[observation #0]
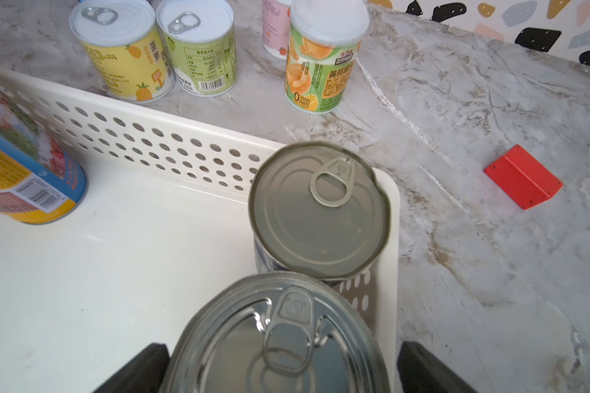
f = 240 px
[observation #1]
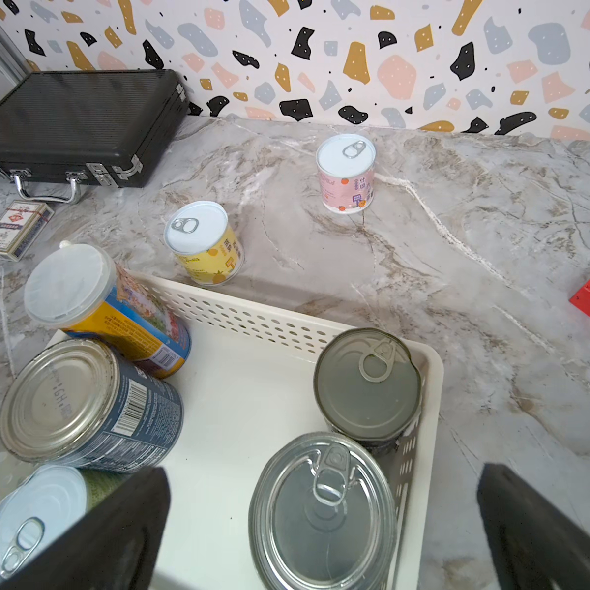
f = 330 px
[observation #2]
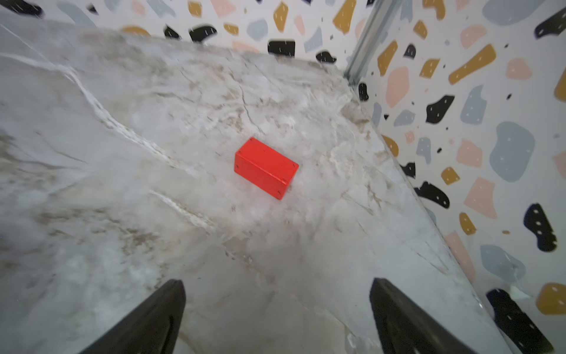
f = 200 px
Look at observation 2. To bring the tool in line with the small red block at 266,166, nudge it left.
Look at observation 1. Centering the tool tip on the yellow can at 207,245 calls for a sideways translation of 5 in left.
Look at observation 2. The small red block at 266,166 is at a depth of 7 in.
